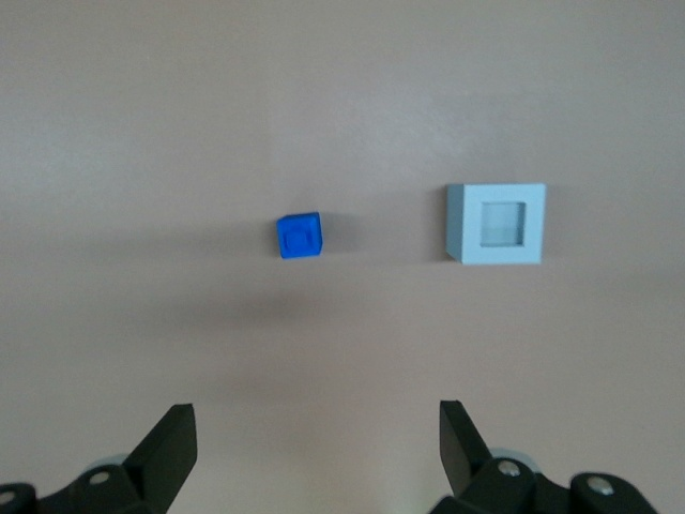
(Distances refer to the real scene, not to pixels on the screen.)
How far is the spot at pixel (463, 90) away from the spot at pixel (214, 262)? Roughly is fine.
~391 millimetres
How far is the spot at pixel (463, 90) from where the picture was taken? Roughly is fine.
~511 millimetres
depth from camera for the spot at pixel (364, 381)
Roughly is fine.
~590 millimetres
Depth to the spot at pixel (66, 222), please. Roughly is fine.
~543 millimetres
What distance separates the spot at pixel (473, 391) from the spot at pixel (364, 381)? Roughly is fine.
~159 millimetres
